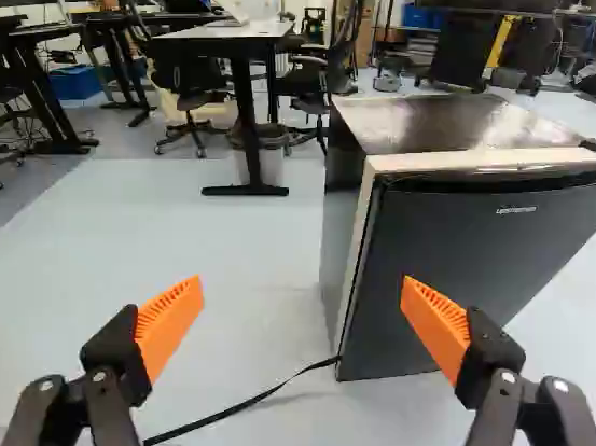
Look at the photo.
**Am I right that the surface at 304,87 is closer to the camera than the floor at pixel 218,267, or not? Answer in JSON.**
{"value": false}

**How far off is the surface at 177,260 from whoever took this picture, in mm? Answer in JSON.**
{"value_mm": 1285}

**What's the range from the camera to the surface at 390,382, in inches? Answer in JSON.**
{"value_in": 33.6}

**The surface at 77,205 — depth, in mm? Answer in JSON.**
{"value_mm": 1657}

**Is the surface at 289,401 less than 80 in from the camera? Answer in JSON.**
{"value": true}

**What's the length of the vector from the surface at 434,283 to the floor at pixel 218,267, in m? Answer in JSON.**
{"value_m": 0.985}

